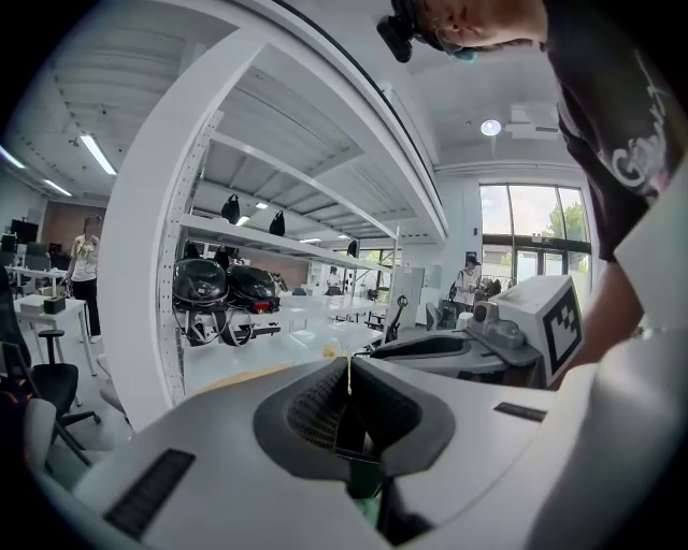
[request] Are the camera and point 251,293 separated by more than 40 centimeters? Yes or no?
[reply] yes
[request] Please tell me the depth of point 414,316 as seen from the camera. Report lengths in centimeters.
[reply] approx. 402.6 centimeters
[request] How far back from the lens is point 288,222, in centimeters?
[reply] approx. 439.6 centimeters
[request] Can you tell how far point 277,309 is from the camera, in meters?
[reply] approx. 0.877 meters
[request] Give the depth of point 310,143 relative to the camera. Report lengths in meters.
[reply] approx. 1.649 meters
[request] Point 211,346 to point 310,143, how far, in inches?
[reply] approx. 93.2 inches
